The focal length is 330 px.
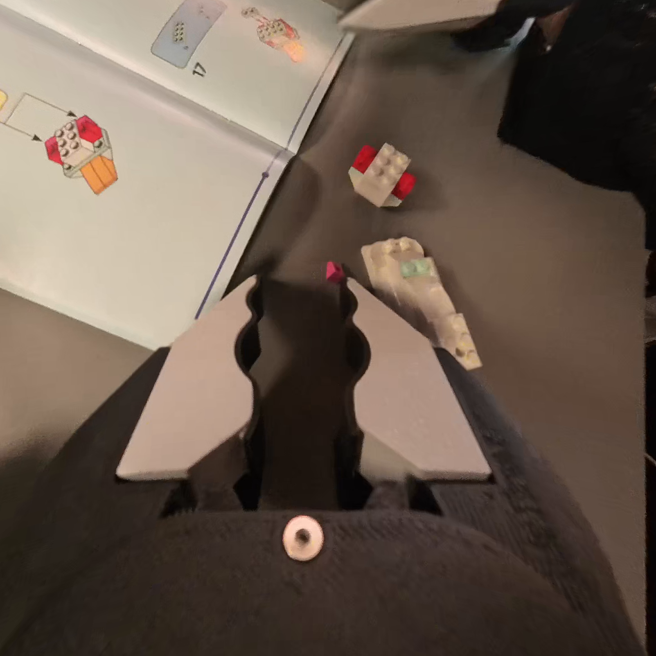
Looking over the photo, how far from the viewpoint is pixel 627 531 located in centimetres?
18.1

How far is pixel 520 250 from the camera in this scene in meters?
0.21

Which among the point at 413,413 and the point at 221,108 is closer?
the point at 413,413

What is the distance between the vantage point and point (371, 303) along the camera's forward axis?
0.12m

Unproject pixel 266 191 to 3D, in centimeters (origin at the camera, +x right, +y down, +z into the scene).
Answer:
(-2.8, -6.3, 14.5)

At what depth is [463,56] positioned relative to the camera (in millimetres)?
240

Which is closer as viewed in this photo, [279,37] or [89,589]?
[89,589]

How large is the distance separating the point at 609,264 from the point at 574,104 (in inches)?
4.32

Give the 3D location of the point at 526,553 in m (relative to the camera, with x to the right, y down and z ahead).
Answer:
(0.031, 0.035, 0.056)

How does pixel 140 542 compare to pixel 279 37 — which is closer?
pixel 140 542

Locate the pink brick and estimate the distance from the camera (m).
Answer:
[334,272], 0.160 m

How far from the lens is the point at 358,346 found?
10.6 cm

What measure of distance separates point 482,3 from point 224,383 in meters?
0.18

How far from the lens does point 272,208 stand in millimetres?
164

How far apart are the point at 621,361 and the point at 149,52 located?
0.31m

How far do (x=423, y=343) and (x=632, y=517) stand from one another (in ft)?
0.58

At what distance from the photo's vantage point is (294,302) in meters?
0.15

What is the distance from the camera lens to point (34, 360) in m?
0.12
